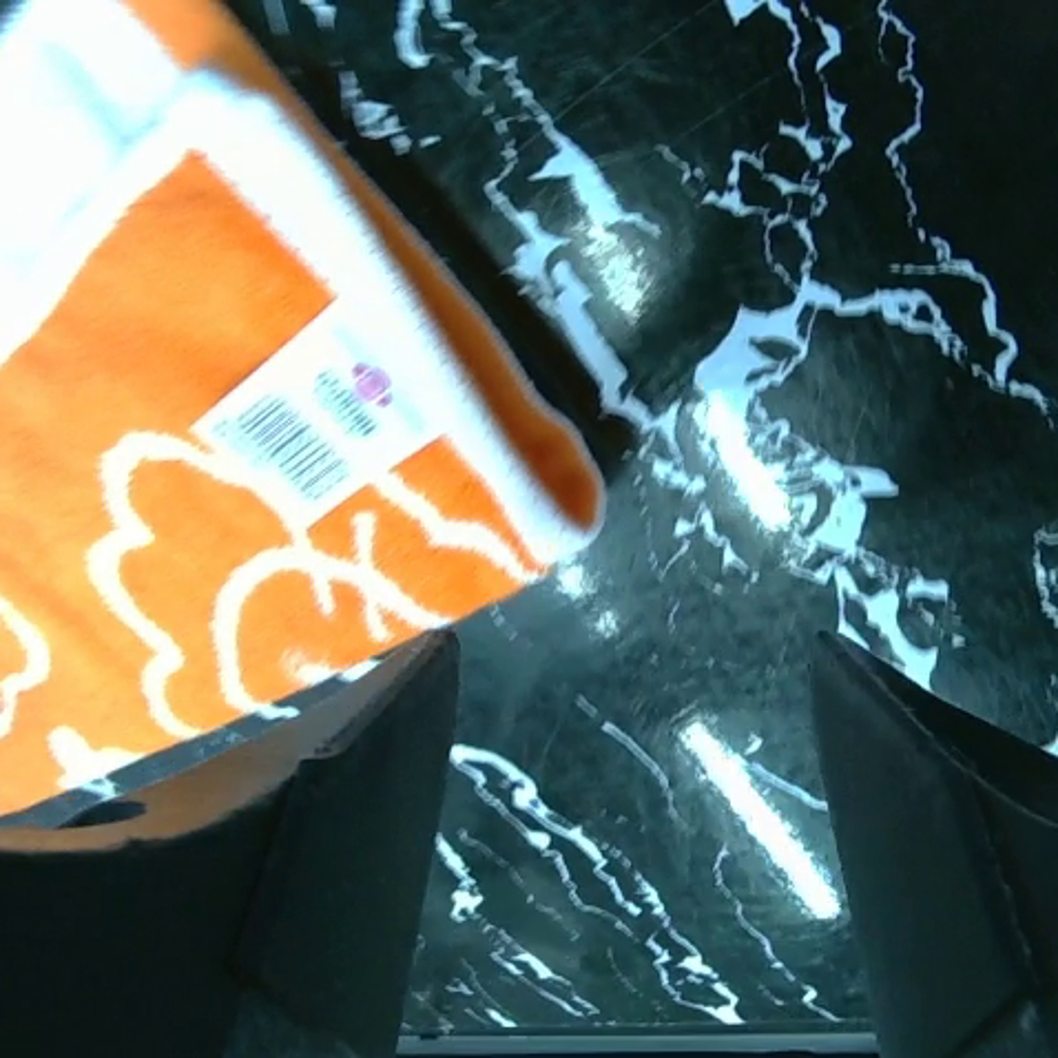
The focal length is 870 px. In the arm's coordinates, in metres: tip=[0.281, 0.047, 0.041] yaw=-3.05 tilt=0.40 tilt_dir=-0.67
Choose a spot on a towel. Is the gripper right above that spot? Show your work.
Towel: pixel (242, 452)
Spot straight below the gripper: (684, 539)
Error right in the picture: about -0.094 m
Error up in the picture: about 0.014 m
Picture right, in the arm's axes = (cos(yaw), sin(yaw)) = (cos(-3.05), sin(-3.05)) = (-0.996, -0.091)
Picture up, in the arm's axes = (-sin(yaw), cos(yaw)) = (0.091, -0.996)
Move = error right * picture right + error up * picture up = -0.094 * (-0.996, -0.091) + 0.014 * (0.091, -0.996) = (0.095, -0.005) m
New position = tip + move = (0.281, 0.047) + (0.095, -0.005) = (0.376, 0.042) m
Distance to move = sqrt(0.095^2 + (-0.005)^2) = 0.095 m
Lined up (within 0.02 m)? 0.095 >= 0.02, so no
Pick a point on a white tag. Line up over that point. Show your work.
White tag: pixel (319, 421)
Spot straight below the gripper: (684, 539)
Error right in the picture: about -0.073 m
Error up in the picture: about 0.023 m
Picture right, in the arm's axes = (cos(yaw), sin(yaw)) = (cos(-3.05), sin(-3.05)) = (-0.996, -0.091)
Picture up, in the arm's axes = (-sin(yaw), cos(yaw)) = (0.091, -0.996)
Move = error right * picture right + error up * picture up = -0.073 * (-0.996, -0.091) + 0.023 * (0.091, -0.996) = (0.075, -0.016) m
New position = tip + move = (0.281, 0.047) + (0.075, -0.016) = (0.356, 0.031) m
Distance to move = sqrt(0.075^2 + (-0.016)^2) = 0.077 m
Already lined up (within 0.02 m)? 0.077 >= 0.02, so no
